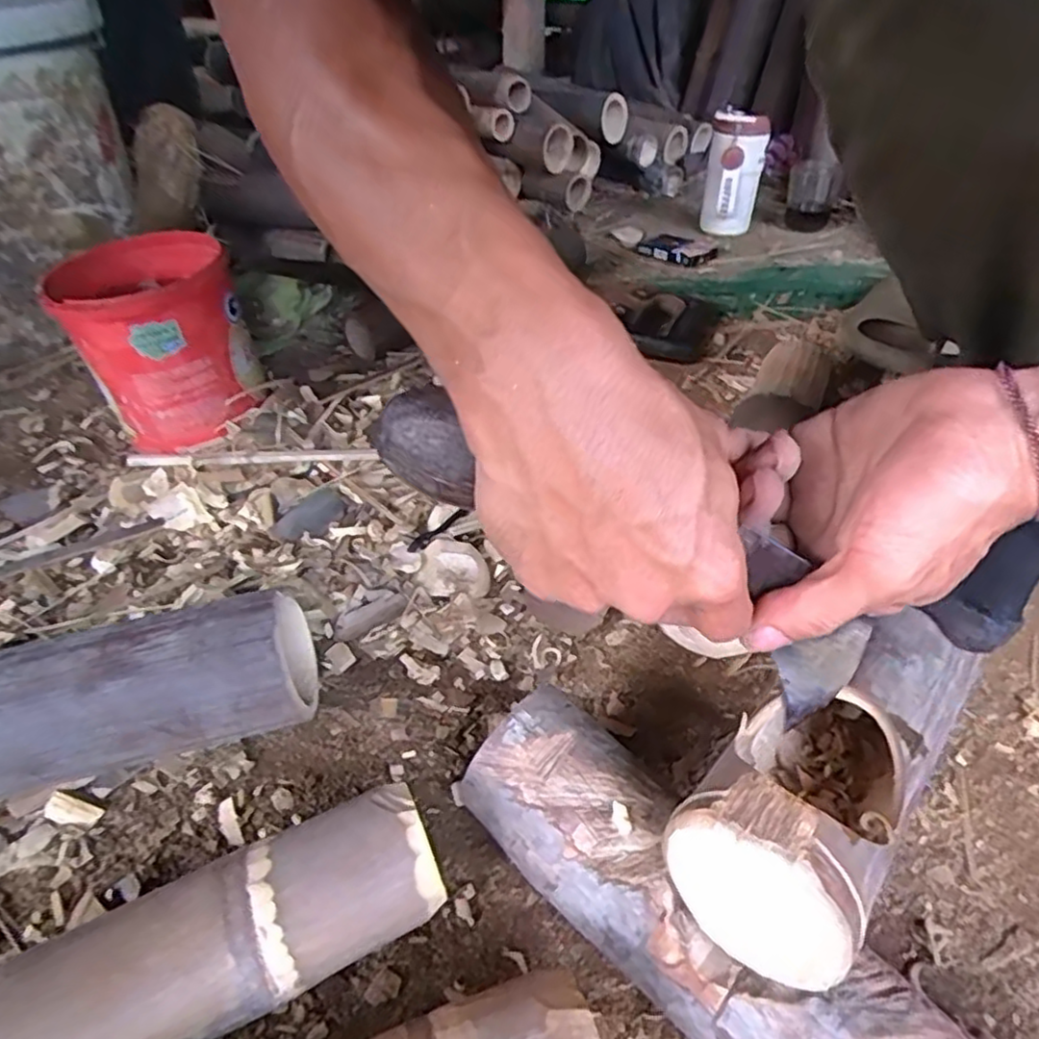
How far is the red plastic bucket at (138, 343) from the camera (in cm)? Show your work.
Endpoints: (116, 239), (205, 445)
Real size ≈ 19.6 cm
Apparent size = √((205 - 116)² + (445 - 239)²) = 224 px
Focal length ≈ 690 px
Depth = focal length · real size / apparent size = 690 · 19.6 / 224 = 60.4 cm
